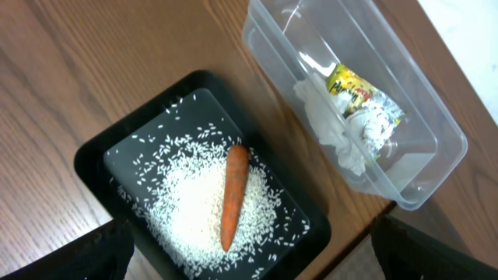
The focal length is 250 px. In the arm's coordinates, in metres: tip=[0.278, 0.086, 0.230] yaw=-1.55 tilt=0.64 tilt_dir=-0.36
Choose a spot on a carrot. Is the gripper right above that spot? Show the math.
Carrot: pixel (237, 158)
Where the gripper would land: (200, 189)
Error right in the image: about 0.042 m
Error up in the image: about 0.039 m
Image right, in the arm's axes = (cos(yaw), sin(yaw)) = (cos(-1.55), sin(-1.55)) = (0.021, -1.000)
Image up, in the arm's axes = (-sin(yaw), cos(yaw)) = (1.000, 0.021)
Move = error right * image right + error up * image up = 0.042 * (0.021, -1.000) + 0.039 * (1.000, 0.021) = (0.040, -0.041) m
Target = tip + move = (0.278, 0.086) + (0.040, -0.041) = (0.318, 0.045) m
Distance to move = sqrt(0.040^2 + (-0.041)^2) = 0.057 m
Lined up (within 0.02 m)? 0.057 >= 0.02, so no
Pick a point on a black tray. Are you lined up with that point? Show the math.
Black tray: pixel (97, 162)
Where the gripper would land: (200, 189)
Error right in the image: about -0.120 m
Error up in the image: about 0.032 m
Image right, in the arm's axes = (cos(yaw), sin(yaw)) = (cos(-1.55), sin(-1.55)) = (0.021, -1.000)
Image up, in the arm's axes = (-sin(yaw), cos(yaw)) = (1.000, 0.021)
Move = error right * image right + error up * image up = -0.120 * (0.021, -1.000) + 0.032 * (1.000, 0.021) = (0.029, 0.121) m
Target = tip + move = (0.278, 0.086) + (0.029, 0.121) = (0.307, 0.207) m
Distance to move = sqrt(0.029^2 + 0.121^2) = 0.124 m
Lined up (within 0.02 m)? 0.124 >= 0.02, so no
